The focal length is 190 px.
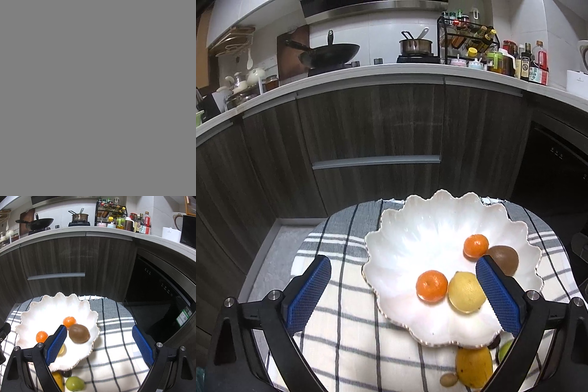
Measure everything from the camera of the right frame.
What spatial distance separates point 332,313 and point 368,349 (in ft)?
0.27

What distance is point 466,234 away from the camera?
13.31 inches

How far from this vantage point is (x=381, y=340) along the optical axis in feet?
0.67

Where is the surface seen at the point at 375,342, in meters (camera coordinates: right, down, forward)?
(-0.027, 0.206, 0.201)

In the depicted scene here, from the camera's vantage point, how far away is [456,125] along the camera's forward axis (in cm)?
67.7

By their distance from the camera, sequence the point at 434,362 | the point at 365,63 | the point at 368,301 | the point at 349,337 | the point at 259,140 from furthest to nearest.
the point at 365,63 > the point at 259,140 > the point at 368,301 > the point at 349,337 > the point at 434,362

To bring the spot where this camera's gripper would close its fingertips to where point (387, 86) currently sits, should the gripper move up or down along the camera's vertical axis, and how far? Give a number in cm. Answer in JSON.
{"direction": "up", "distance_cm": 44.8}

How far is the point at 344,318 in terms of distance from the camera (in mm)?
232

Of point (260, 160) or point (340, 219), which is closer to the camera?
point (340, 219)

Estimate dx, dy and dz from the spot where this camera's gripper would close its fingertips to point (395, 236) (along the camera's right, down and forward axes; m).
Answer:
(-0.002, 0.031, 0.193)

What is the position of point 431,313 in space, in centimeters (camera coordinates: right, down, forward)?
(5.5, 17.2, 22.6)

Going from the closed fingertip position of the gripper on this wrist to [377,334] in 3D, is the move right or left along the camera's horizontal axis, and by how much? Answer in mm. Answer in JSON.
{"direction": "left", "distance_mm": 32}

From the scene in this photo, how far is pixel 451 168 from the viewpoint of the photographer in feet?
2.61

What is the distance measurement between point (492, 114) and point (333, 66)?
0.77 m

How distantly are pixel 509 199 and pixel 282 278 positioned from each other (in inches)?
50.48

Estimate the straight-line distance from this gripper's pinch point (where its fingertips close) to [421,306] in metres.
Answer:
0.17

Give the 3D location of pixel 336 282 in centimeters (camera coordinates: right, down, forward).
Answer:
(-9.8, 14.9, 28.5)

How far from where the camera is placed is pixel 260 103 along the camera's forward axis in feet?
1.94

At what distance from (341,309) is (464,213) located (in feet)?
0.94

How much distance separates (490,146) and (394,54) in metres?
0.84

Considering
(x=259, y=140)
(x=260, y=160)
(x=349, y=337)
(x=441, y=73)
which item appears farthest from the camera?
(x=260, y=160)

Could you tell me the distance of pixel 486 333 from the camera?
6.62 inches

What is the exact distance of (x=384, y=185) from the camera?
0.86 metres

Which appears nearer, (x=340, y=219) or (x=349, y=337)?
(x=349, y=337)

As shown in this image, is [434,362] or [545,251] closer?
[434,362]

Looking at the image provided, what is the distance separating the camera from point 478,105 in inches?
24.27

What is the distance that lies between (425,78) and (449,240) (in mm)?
572
